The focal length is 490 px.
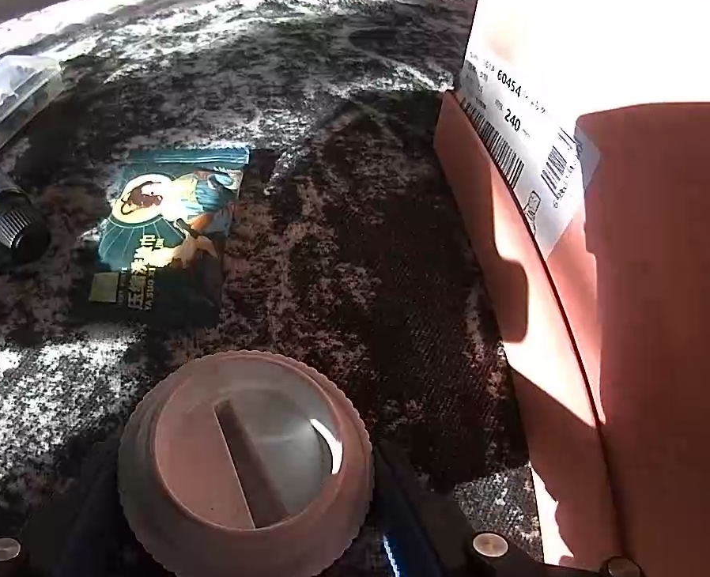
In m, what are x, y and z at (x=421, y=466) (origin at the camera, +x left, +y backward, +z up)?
(-0.020, -0.131, -0.049)

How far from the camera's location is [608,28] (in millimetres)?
101

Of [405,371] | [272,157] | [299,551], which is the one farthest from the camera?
[272,157]

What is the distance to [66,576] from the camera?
6.0cm

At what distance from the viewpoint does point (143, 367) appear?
0.451 feet

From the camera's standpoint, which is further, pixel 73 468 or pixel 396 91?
pixel 396 91

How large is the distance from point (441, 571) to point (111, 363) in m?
0.116

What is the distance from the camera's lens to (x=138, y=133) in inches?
8.25

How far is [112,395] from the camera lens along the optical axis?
13.0 cm

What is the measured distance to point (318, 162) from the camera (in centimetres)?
20.6

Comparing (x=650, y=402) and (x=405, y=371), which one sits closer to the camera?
(x=650, y=402)

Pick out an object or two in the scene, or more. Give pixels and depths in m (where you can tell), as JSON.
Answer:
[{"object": "white ribbed cap", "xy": [246, 469], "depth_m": 0.099}, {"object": "pink box", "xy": [693, 299]}, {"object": "teal packet", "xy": [171, 236], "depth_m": 0.160}]

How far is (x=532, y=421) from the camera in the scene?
141mm

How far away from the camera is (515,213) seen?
0.160m

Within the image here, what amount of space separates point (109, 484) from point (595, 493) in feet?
0.392

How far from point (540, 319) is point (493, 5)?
0.381 feet

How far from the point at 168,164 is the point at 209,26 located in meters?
0.171

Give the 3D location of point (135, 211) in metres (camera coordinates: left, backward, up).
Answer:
(0.081, -0.167, 0.030)
